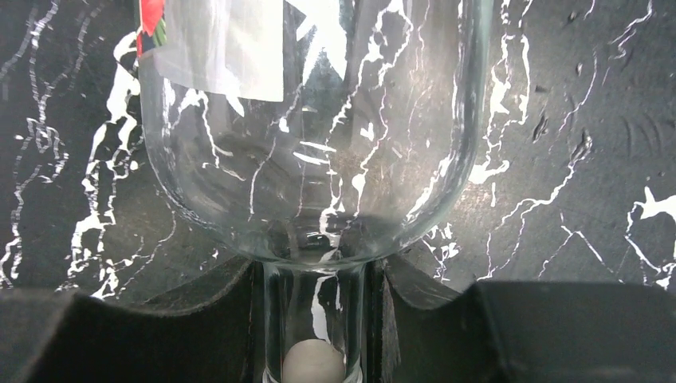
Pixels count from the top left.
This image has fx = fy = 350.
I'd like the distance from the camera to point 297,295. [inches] Roughly 3.3 inches from the viewpoint.
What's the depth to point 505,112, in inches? 6.6 inches.
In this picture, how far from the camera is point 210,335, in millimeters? Around 60 millimeters.
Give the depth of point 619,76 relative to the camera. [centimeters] I'd estimate 16.4 centimeters.
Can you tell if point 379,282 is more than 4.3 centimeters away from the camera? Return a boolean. True
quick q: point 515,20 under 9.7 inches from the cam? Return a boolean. True
